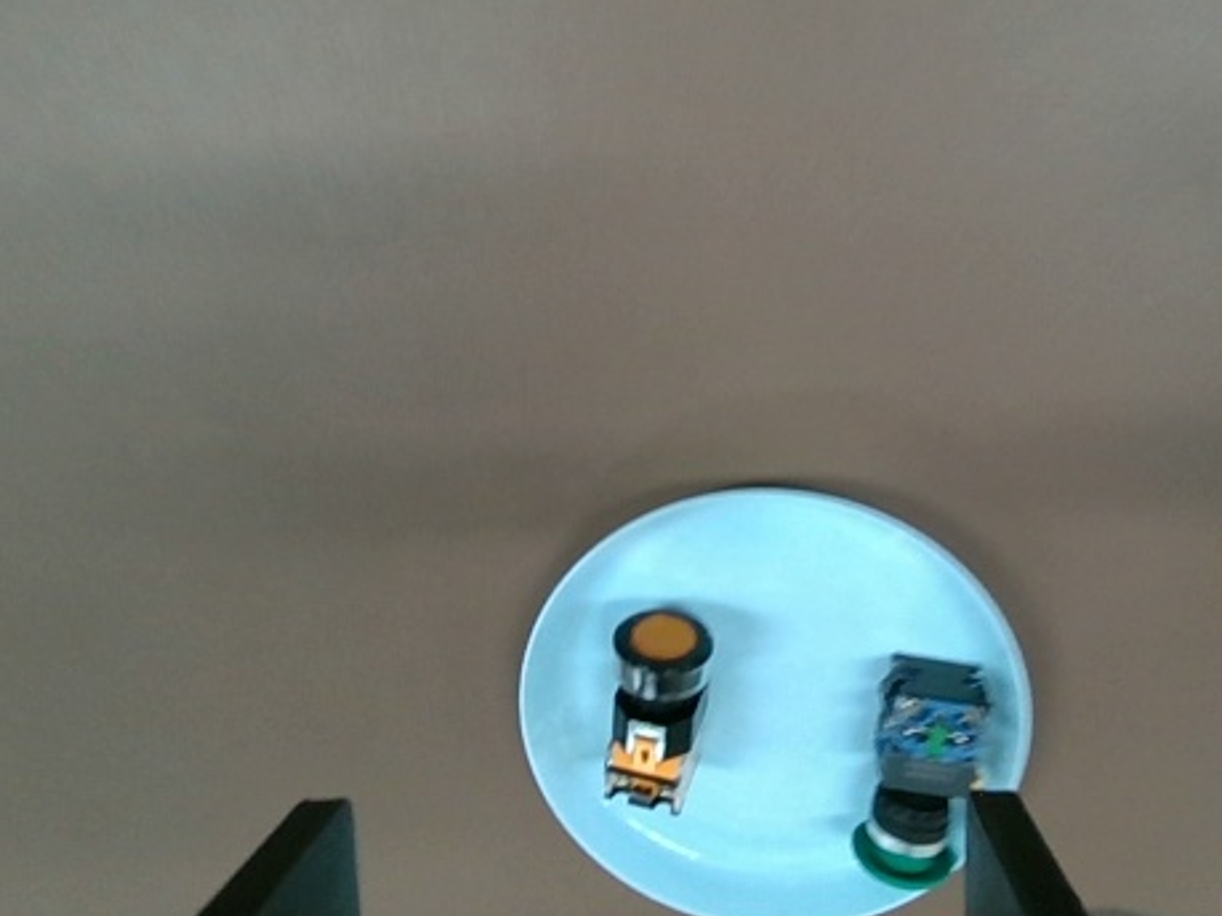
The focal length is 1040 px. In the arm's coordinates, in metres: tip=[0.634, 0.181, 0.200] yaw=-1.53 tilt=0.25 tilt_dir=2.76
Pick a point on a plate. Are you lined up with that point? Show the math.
Plate: pixel (810, 587)
Where the gripper would land: (762, 418)
Offset right in the image ≈ 0.017 m
Offset up in the image ≈ -0.063 m
Image right, in the arm's axes = (cos(yaw), sin(yaw)) = (cos(-1.53), sin(-1.53)) = (0.041, -0.999)
Image up, in the arm's axes = (-sin(yaw), cos(yaw)) = (0.999, 0.041)
Move = offset right × image right + offset up × image up = 0.017 × (0.041, -0.999) + (-0.063) × (0.999, 0.041) = (-0.062, -0.020) m
Target = tip + move = (0.634, 0.181) + (-0.062, -0.020) = (0.572, 0.161) m
Distance to move = √((-0.062)² + (-0.020)²) = 0.065 m
Lined up (within 0.02 m)? 0.065 ≥ 0.02, so no
